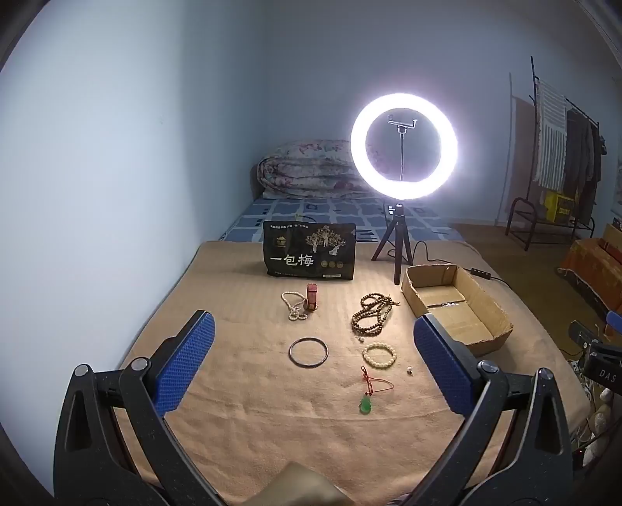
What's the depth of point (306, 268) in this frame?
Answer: around 0.62 meters
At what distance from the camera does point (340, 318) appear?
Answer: around 0.49 meters
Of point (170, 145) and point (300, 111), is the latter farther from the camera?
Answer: yes
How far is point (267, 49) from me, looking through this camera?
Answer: around 1.31 meters
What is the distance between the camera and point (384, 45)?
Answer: around 1.26 meters
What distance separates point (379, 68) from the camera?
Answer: around 1.35 meters
